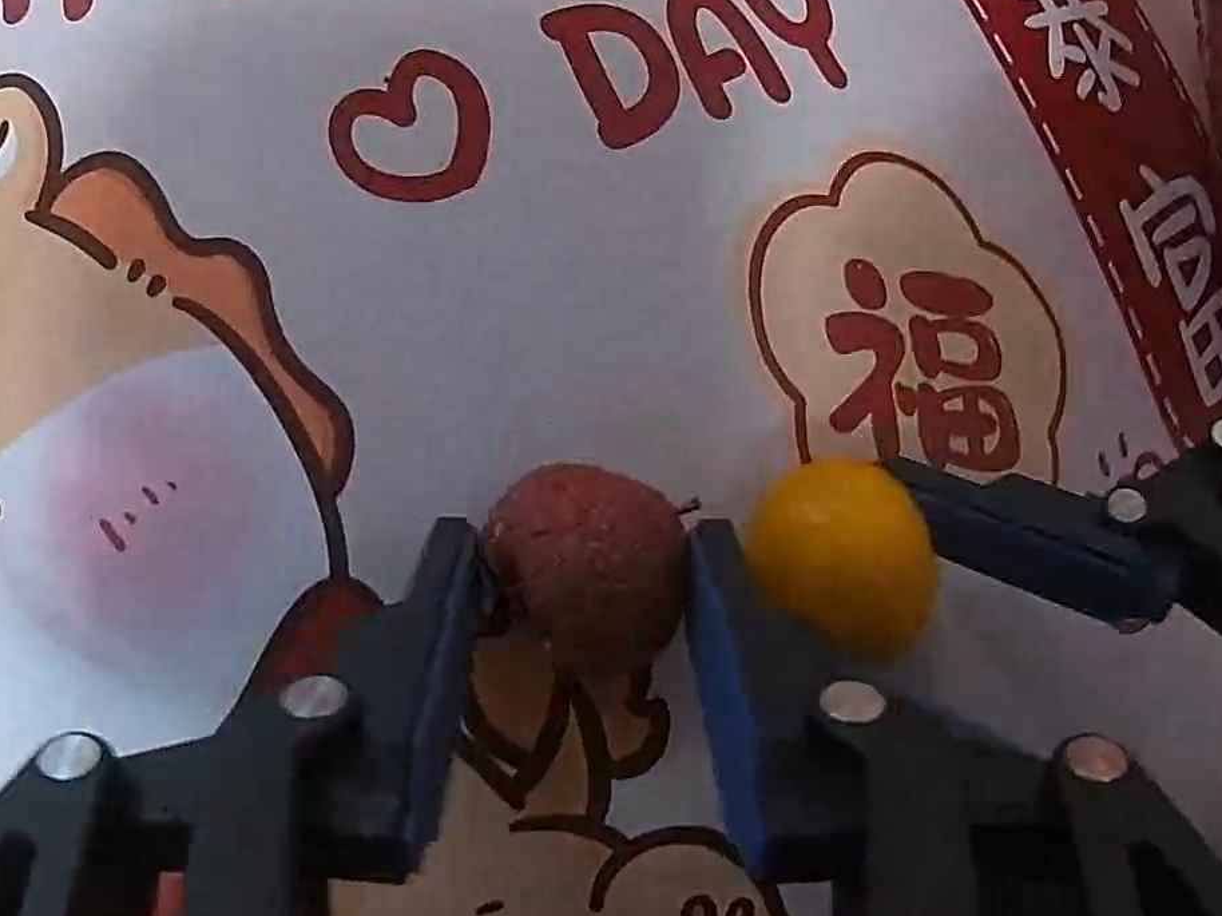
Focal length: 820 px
Q: Please work out how wide the small round reddish-brown fruit near (584, 544) is.
A) 236 mm
B) 114 mm
C) 55 mm
D) 26 mm
A: D
